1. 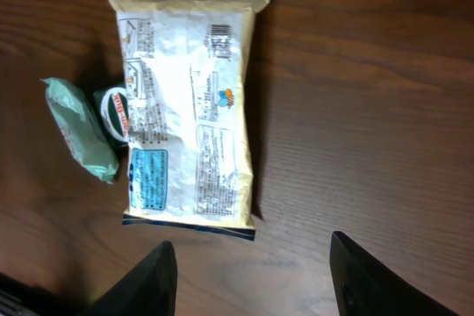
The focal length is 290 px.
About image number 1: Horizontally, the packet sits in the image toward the left.
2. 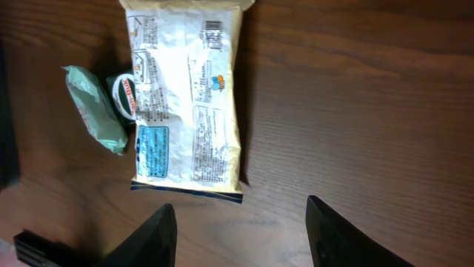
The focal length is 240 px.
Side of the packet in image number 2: left.
